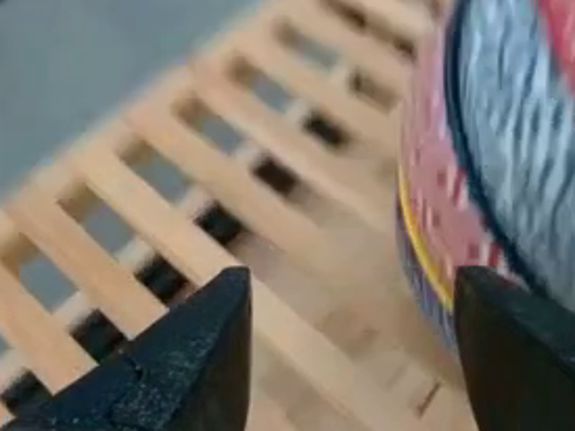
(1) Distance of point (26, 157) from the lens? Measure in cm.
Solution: 149.8 cm from the camera.
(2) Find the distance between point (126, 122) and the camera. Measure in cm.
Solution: 25.7 cm or so.
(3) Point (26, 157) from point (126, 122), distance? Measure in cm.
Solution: Around 134.8 cm, point to point.
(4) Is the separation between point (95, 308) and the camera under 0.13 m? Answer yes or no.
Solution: no
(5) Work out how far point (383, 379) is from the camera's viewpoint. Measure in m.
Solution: Approximately 0.212 m.
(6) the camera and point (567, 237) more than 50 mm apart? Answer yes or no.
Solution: yes
